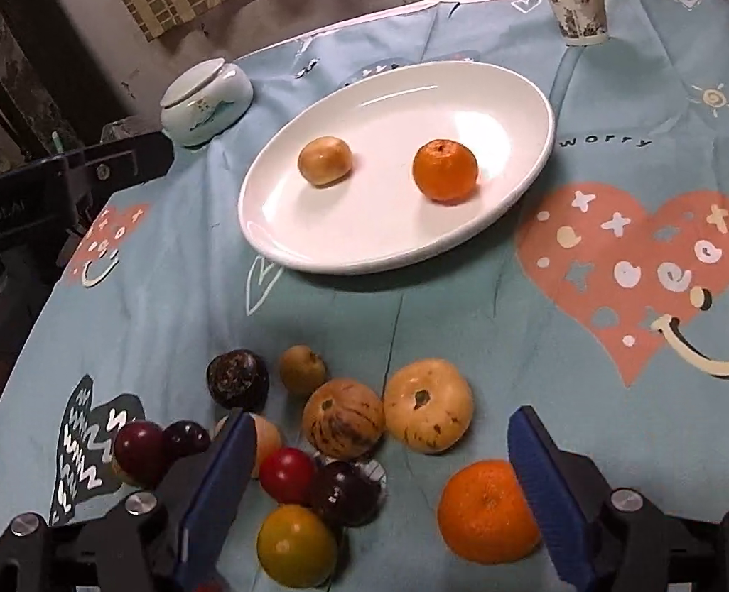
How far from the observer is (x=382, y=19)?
579mm

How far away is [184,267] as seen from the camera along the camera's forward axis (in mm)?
385

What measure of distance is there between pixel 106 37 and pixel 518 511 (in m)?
1.818

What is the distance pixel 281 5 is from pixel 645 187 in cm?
119.7

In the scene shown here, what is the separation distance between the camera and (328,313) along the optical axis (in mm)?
278

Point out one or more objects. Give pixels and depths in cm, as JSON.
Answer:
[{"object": "orange tangerine", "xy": [445, 171], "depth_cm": 27.0}, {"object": "paper cup", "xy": [580, 4], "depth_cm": 32.5}, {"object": "lidded ceramic jar", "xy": [204, 100], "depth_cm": 50.1}, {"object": "white plate", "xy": [505, 201], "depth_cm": 23.4}, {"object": "tan round fruit", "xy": [325, 160], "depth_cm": 33.9}]

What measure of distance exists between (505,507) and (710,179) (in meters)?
0.246

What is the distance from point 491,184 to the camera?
0.286 metres

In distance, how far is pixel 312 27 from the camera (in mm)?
1094

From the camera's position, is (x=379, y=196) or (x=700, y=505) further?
(x=379, y=196)

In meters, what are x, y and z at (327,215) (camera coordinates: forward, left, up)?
(0.333, 0.029, 0.062)

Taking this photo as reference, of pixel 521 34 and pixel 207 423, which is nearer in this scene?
pixel 207 423

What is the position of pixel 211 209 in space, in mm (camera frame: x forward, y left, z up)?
(406, 151, 85)

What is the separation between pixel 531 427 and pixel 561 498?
0.026 m

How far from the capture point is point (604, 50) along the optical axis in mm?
341

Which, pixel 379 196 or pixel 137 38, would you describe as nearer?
pixel 379 196

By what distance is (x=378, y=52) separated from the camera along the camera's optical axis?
0.508 meters

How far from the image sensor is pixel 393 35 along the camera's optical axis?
523mm
